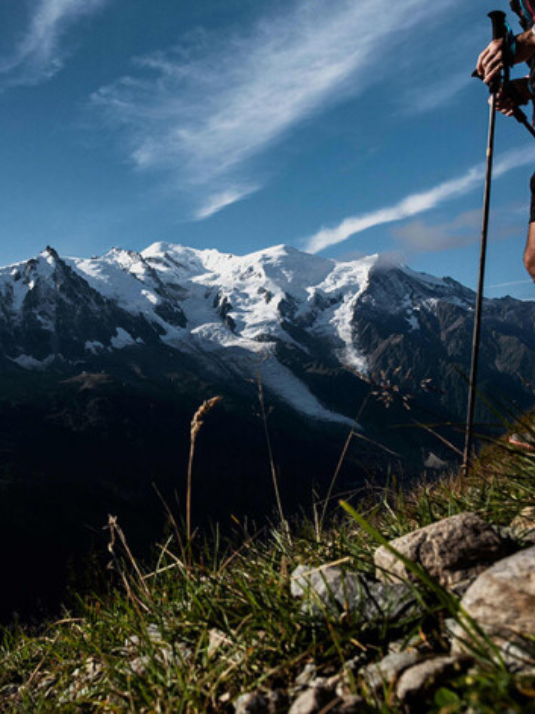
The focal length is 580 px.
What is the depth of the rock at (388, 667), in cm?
198.4
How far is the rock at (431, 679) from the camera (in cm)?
182.3
